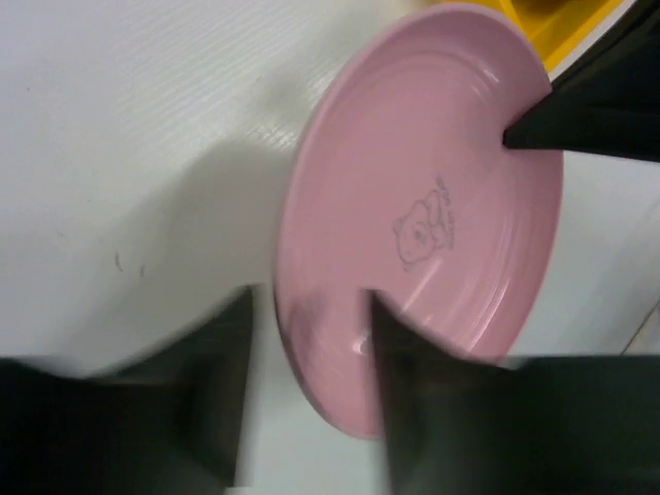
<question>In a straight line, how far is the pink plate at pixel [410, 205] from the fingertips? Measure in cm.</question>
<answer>8.0 centimetres away.</answer>
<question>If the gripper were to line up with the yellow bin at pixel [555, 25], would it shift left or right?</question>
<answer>Should be right.</answer>
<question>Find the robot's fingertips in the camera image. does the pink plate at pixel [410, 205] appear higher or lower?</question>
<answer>The pink plate at pixel [410, 205] is higher in the camera image.</answer>
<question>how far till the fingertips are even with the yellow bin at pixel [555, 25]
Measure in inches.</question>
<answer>Looks like 12.6 inches.</answer>
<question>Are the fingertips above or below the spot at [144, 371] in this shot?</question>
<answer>The fingertips appear above the spot at [144, 371] in the shot.</answer>
